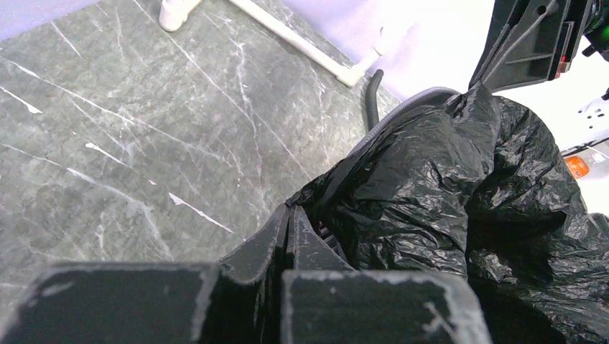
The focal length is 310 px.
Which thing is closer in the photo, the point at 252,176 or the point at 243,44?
the point at 252,176

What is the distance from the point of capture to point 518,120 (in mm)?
253

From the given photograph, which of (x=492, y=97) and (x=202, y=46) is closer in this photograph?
(x=492, y=97)

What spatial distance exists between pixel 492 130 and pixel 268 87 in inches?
17.85

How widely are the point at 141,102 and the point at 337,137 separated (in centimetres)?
36.3

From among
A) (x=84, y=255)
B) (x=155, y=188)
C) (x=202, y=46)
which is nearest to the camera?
(x=84, y=255)

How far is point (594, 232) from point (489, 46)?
0.588ft

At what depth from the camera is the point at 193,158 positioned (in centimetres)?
44.5

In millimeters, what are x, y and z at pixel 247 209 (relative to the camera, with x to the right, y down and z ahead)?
(-82, 52, 450)

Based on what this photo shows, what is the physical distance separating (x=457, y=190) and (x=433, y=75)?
0.76 metres

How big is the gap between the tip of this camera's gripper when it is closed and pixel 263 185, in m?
0.34

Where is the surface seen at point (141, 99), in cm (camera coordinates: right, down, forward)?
(-23.4, -10.7, 44.5)

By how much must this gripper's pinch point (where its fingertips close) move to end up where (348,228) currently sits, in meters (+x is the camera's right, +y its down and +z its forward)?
(0.030, 0.012, 0.016)

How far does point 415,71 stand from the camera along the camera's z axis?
0.84 m

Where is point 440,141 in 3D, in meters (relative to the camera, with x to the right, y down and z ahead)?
(0.082, -0.020, 0.186)

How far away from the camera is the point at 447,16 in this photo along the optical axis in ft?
2.39

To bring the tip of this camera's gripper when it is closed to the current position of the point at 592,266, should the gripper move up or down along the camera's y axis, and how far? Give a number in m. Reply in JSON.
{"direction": "down", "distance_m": 0.055}

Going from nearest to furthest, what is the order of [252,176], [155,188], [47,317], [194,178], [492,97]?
[47,317] < [492,97] < [155,188] < [194,178] < [252,176]

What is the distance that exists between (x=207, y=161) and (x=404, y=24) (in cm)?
60.6

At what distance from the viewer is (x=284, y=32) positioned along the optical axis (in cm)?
68.7

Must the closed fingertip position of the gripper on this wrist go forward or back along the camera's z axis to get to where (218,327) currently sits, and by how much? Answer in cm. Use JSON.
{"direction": "back", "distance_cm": 11.2}

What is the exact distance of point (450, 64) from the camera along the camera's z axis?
802 mm

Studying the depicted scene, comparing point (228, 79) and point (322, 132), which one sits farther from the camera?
point (322, 132)

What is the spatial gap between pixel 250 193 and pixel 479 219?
305mm

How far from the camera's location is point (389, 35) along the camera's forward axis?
65.6 centimetres

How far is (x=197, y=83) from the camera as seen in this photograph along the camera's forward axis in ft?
1.68

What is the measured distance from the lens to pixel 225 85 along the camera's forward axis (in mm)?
545
